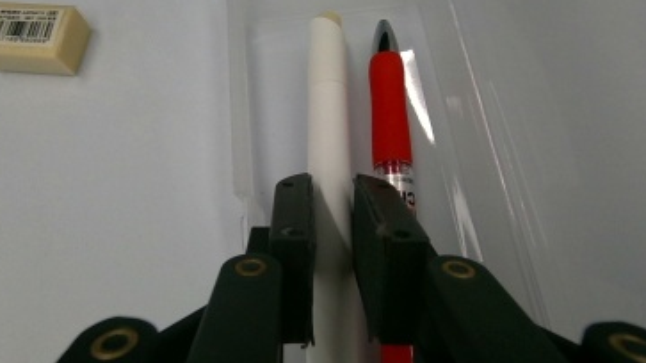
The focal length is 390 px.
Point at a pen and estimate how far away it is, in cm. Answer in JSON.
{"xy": [392, 141], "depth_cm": 11.1}
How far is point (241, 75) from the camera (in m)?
0.136
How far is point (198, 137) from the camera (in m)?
0.129
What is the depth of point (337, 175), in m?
0.095
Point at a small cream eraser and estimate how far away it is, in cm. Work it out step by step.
Pixel: (32, 36)
Endpoints: (29, 72), (33, 5)
Span in the image = sqrt((33 - 29)**2 + (72 - 5)**2) = 67 px
Physical span ~ 2.4 cm
Depth = focal length * physical span / span in the image = 390 * 2.4 / 67 = 14.0 cm
